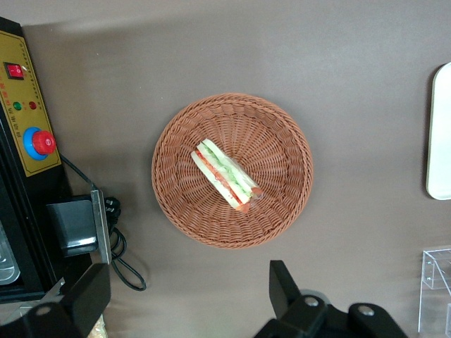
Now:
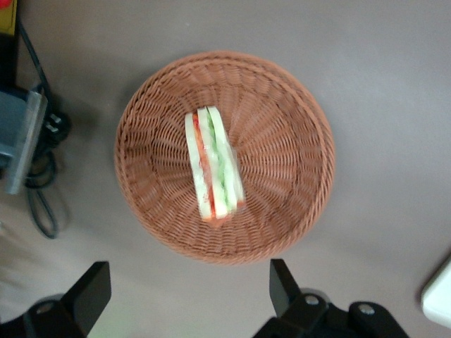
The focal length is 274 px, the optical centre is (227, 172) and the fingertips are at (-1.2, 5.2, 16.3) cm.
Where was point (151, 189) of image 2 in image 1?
[194, 216]
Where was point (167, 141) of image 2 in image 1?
[187, 177]
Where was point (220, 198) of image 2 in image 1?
[239, 192]
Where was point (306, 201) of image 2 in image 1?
[299, 166]
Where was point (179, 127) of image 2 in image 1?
[190, 164]
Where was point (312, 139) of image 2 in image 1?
[278, 124]
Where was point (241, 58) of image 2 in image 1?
[205, 100]
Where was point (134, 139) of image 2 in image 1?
[166, 187]
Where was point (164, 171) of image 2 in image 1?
[196, 198]
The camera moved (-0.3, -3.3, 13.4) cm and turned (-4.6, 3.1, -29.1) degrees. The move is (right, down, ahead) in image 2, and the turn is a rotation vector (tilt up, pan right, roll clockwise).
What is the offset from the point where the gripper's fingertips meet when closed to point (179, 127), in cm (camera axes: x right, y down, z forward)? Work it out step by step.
Match in image 1: (190, 164)
Lens distortion: small, but there's too little parallax to triangulate reliably
Estimated depth ≈ 39.0 cm
Right of the camera = (x - centre x) × depth / focal length = (179 - 227) × 39.0 / 274 = -6.8 cm
Down from the camera = (y - centre y) × depth / focal length = (127 - 172) × 39.0 / 274 = -6.4 cm
From the fingertips = (right, down, depth) - fingertips = (-6.8, -6.4, 39.0) - (-1.2, 5.2, 16.3) = (-5.6, -11.6, 22.7) cm
Between the fingers? no
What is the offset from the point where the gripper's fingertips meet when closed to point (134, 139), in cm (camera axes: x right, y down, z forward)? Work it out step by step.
Match in image 1: (166, 187)
Lens distortion: small
With the camera's turn undone = (166, 187) rotated by (4.6, -3.1, 29.1) degrees = (157, 130)
Shift in x = 157 - 134 = 23 px
Pixels from centre = 157 - 227 = -70 px
Depth = (focal length × move right - pixels from centre × move ahead) / shift = (274 × (-0.3) - (-70) × 13.4) / 23 = (-82.2 - (-938)) / 23 = 855.8 / 23 = 37.2 cm
Right of the camera = (x - centre x) × depth / focal length = (134 - 227) × 37.2 / 274 = -12.6 cm
Down from the camera = (y - centre y) × depth / focal length = (139 - 172) × 37.2 / 274 = -4.5 cm
From the fingertips = (right, down, depth) - fingertips = (-12.6, -4.5, 37.2) - (-1.2, 5.2, 16.3) = (-11.4, -9.7, 20.9) cm
Between the fingers? no
